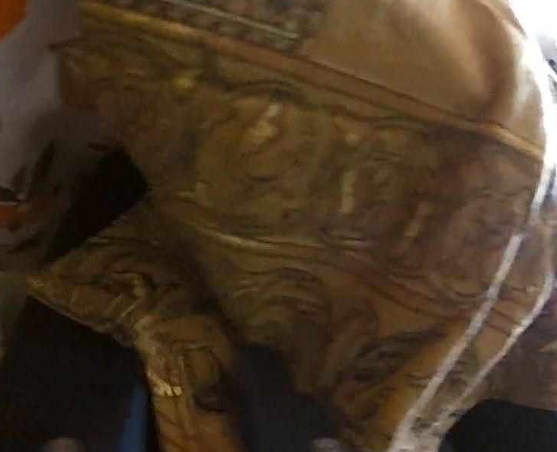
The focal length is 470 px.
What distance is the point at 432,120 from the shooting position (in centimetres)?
7.7

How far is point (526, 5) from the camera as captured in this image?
1895 millimetres

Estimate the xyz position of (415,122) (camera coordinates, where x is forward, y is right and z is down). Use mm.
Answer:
(78, 24, -18)

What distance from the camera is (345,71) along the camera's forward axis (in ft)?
0.248

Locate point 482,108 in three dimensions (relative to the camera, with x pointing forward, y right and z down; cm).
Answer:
(7.6, 3.7, -2.1)

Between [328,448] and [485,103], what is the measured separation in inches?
2.68

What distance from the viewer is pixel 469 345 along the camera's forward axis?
85 mm

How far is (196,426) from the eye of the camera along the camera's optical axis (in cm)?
9.7

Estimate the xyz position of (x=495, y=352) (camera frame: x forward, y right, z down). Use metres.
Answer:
(0.086, 0.045, 0.025)

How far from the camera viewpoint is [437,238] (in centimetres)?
8.1

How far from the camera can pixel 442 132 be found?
78mm

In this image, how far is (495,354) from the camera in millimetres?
87

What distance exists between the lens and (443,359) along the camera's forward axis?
0.084 metres
